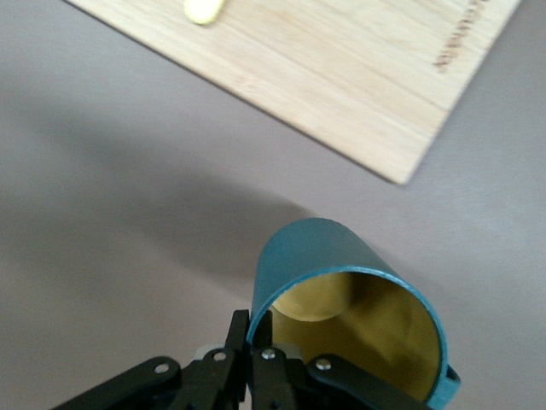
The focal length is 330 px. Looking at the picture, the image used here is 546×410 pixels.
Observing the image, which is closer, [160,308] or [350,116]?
[350,116]

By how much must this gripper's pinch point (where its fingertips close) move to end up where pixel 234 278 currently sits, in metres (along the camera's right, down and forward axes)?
(-0.025, 0.003, 0.124)

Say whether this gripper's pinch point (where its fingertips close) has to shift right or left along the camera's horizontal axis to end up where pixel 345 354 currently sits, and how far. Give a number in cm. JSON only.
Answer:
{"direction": "right", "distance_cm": 5.3}

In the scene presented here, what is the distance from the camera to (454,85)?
0.238 m

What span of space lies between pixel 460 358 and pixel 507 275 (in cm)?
8.2

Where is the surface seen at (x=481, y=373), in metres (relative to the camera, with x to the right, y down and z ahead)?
(0.180, 0.146, 0.285)

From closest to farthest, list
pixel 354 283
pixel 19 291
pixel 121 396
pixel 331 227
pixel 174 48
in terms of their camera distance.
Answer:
pixel 121 396 < pixel 331 227 < pixel 354 283 < pixel 174 48 < pixel 19 291

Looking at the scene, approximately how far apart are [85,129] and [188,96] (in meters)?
0.094

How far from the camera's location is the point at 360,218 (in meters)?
0.273

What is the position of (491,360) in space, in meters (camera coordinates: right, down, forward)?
(0.187, 0.133, 0.283)

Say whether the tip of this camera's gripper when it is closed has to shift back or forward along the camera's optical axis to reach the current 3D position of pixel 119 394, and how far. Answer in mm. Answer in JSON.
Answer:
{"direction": "back", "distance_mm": 68}

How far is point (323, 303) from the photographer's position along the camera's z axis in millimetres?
228

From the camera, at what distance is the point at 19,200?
290mm

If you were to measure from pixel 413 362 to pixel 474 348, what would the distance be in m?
0.175

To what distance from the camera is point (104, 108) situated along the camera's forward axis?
0.894ft

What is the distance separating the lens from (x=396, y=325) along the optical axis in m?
0.175

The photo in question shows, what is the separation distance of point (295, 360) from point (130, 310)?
0.228 m

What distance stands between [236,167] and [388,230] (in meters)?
0.136

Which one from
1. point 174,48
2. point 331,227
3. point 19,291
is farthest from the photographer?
point 19,291

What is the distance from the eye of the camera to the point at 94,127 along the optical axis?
0.276 metres

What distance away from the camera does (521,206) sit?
0.263 meters

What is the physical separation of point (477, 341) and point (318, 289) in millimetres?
165

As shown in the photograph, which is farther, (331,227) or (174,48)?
(174,48)

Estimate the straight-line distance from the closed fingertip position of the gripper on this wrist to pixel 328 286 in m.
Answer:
0.079

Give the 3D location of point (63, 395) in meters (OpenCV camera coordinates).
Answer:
(-0.203, 0.181, 0.313)

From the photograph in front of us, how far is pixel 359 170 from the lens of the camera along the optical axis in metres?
0.266

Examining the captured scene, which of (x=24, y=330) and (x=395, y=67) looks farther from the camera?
(x=24, y=330)
